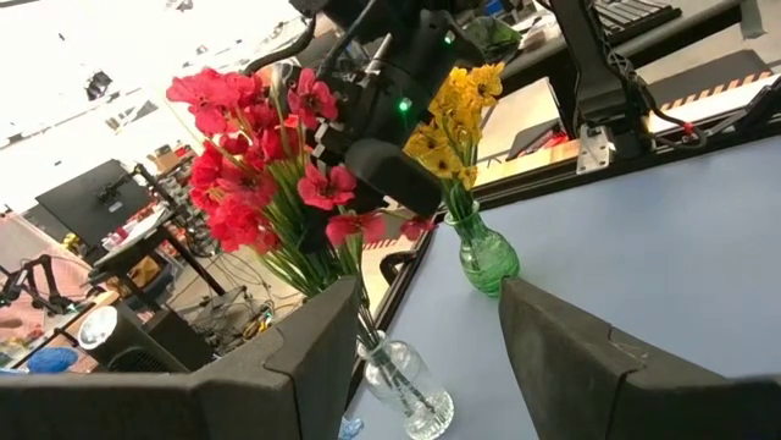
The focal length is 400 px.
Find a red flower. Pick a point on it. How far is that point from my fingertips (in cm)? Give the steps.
Where the fingertips would meet: at (430, 293), depth ~ 11.0 cm
Red flower: at (310, 102), depth ~ 24.7 cm
Ahead = object depth - fingertip depth = 24.7 - 11.0 = 13.7 cm
Right of the fingertips ~ -6.2 cm
Down from the fingertips ~ -9.5 cm
Distance = sqrt(ahead**2 + right**2 + down**2) = sqrt(13.7**2 + (-6.2)**2 + (-9.5)**2) = 17.8 cm
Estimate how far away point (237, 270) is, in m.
3.811
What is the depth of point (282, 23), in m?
4.943
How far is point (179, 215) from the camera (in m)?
3.406
